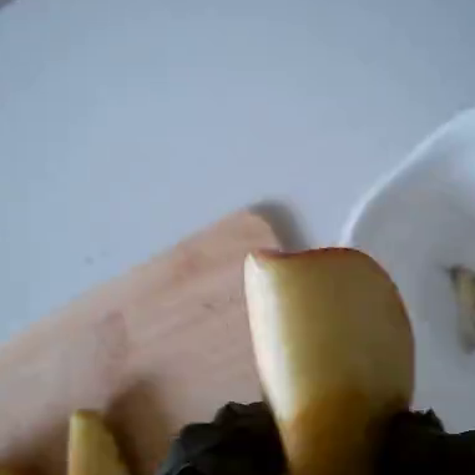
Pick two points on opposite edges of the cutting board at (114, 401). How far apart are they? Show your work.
Real size ≈ 10.4 cm
Opposite edges: (61, 311), (156, 472)
Size in pixels = sqrt((156 - 61)^2 + (472 - 311)^2) = 187 px
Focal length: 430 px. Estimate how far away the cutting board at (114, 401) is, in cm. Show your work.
Distance from the camera = focal length * real size / size in pixels = 430 * 10.4 / 187 = 23.9 cm
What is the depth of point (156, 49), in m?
0.276
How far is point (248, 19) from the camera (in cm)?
26.8
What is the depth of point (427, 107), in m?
0.235
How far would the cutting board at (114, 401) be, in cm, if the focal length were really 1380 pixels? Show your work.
Distance from the camera = focal length * real size / size in pixels = 1380 * 10.4 / 187 = 76.7 cm
